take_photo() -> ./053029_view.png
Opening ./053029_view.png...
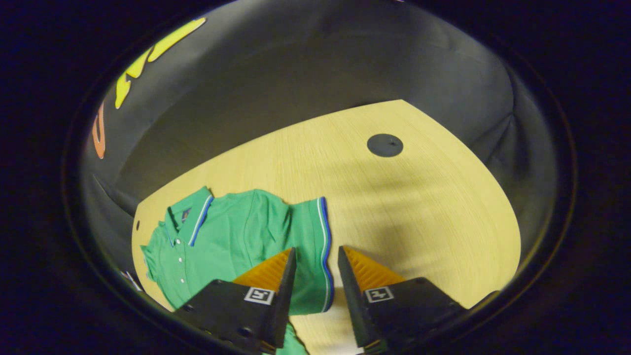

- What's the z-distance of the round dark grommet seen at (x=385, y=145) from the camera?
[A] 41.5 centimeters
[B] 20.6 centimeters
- B
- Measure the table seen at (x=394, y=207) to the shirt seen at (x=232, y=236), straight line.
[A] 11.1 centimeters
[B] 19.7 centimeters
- B
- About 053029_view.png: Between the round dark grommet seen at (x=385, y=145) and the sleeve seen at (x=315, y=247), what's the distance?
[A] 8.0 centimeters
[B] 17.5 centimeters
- B
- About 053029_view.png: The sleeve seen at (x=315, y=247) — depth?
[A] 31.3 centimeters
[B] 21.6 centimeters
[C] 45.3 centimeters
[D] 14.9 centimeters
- D
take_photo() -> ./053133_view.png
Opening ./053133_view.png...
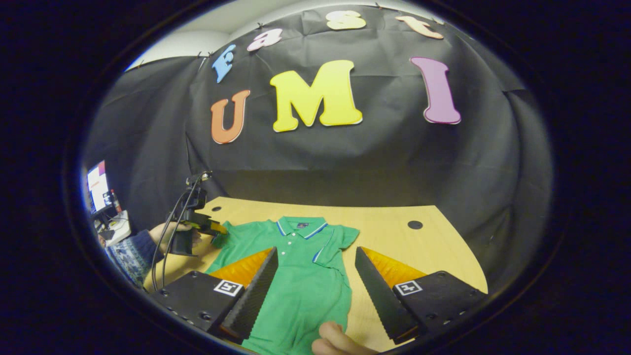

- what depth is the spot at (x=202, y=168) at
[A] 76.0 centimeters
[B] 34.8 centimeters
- A
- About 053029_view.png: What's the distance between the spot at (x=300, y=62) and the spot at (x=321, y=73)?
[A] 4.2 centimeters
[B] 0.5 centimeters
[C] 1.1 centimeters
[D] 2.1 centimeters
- A
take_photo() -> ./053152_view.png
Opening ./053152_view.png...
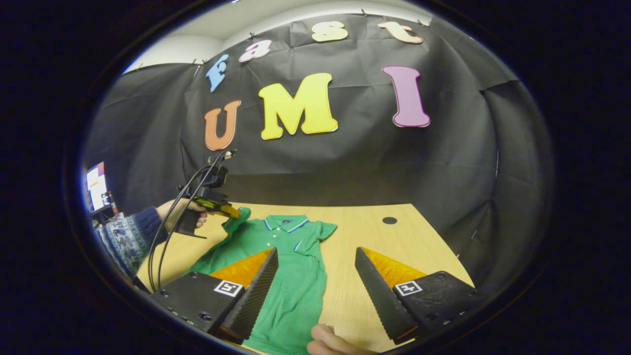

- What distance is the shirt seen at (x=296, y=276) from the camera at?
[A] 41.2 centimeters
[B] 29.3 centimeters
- B
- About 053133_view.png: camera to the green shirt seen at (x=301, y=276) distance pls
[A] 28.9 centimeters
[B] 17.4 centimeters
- A
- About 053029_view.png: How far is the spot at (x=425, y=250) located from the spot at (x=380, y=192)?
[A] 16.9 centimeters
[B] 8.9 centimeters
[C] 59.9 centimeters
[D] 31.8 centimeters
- B
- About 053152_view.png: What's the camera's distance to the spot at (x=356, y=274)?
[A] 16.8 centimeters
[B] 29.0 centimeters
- B
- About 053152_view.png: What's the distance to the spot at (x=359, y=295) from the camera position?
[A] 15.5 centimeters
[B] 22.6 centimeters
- B
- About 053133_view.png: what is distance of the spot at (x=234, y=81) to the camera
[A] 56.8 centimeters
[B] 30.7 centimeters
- A
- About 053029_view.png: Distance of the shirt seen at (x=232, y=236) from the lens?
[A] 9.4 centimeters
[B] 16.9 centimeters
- B
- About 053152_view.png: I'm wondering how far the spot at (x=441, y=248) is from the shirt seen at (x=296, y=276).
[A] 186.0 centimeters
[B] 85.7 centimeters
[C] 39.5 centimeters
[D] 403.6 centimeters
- C
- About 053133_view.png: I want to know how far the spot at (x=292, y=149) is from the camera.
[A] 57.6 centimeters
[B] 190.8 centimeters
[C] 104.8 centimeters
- A
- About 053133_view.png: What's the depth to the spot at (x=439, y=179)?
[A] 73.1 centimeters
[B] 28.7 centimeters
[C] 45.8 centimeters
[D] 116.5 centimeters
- C
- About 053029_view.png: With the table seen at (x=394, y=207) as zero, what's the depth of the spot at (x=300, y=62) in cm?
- 2.3 centimeters
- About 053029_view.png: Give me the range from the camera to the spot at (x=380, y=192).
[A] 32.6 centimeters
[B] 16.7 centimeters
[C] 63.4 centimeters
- B
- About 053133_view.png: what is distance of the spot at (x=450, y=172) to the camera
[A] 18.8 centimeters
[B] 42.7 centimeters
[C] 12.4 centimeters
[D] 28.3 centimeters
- B
